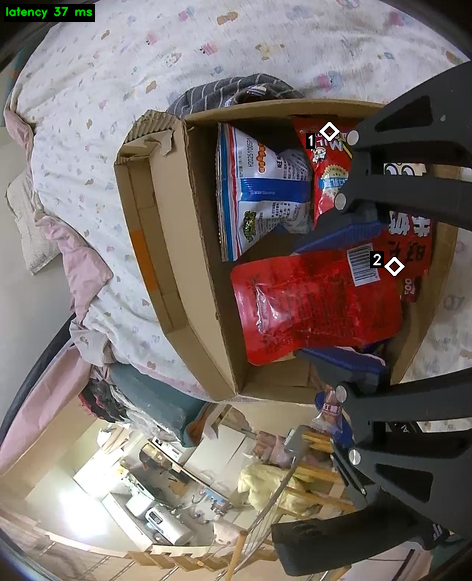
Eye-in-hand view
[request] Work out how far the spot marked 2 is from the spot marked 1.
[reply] About 10.3 centimetres
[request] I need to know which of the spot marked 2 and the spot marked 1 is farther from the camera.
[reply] The spot marked 2
